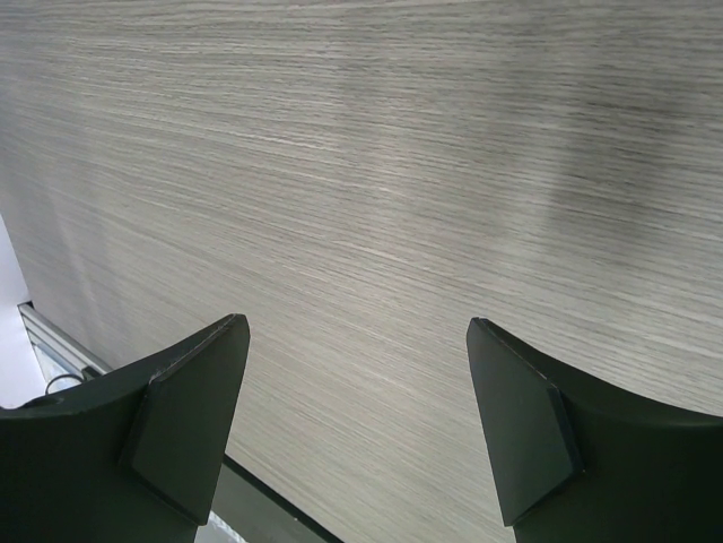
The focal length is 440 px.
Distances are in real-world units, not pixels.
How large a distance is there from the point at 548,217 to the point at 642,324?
5.7 centimetres

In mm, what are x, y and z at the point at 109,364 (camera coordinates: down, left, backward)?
(121, 327, -565)

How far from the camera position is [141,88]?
12.28 inches

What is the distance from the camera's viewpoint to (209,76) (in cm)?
26.8

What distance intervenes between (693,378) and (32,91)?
1.785 ft

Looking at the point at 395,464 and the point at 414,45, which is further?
the point at 395,464

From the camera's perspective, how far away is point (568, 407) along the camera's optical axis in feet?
0.253

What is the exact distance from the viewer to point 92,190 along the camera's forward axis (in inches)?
16.27

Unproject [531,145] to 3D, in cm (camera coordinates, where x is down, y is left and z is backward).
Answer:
(-5.0, -6.8, -17.7)

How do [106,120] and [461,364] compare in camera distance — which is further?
[106,120]

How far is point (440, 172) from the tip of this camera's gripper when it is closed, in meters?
0.092

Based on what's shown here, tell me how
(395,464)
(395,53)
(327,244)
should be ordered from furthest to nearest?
(395,464) > (327,244) > (395,53)

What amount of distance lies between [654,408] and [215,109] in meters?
0.277

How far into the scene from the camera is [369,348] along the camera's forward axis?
27.4 centimetres

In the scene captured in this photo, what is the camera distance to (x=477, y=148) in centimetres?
19.0

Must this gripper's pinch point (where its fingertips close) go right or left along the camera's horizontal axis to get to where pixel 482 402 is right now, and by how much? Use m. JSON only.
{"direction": "right", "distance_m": 0.039}

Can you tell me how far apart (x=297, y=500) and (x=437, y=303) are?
0.903 ft

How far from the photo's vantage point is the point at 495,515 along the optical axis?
264 mm

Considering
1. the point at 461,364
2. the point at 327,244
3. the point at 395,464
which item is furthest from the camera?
the point at 395,464

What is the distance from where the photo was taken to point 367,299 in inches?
10.22

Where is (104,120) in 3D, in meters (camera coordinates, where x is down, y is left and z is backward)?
(-0.122, 0.211, -0.357)

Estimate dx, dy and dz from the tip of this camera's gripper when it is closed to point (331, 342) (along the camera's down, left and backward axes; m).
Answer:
(0.029, 0.018, -0.144)

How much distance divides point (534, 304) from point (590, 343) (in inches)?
1.11

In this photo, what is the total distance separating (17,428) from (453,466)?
259 mm

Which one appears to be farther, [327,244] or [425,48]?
[327,244]

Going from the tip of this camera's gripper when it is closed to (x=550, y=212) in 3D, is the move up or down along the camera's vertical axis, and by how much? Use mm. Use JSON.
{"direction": "up", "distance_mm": 42}

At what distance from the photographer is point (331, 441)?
335 millimetres
